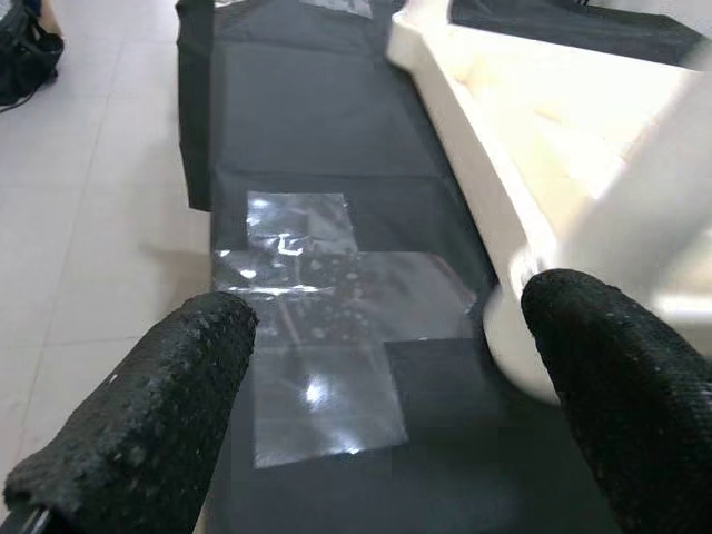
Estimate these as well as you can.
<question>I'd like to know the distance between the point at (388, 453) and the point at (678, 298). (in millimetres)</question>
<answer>130 millimetres</answer>
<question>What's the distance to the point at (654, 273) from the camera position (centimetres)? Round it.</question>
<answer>The camera is 16 centimetres from the point at (654, 273).</answer>
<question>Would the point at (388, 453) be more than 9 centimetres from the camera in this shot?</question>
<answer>yes</answer>
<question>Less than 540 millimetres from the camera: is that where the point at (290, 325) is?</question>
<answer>yes</answer>
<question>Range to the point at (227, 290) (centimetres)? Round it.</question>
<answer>24 centimetres.</answer>
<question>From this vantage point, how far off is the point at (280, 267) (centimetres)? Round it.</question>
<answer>Depth: 26 centimetres.</answer>
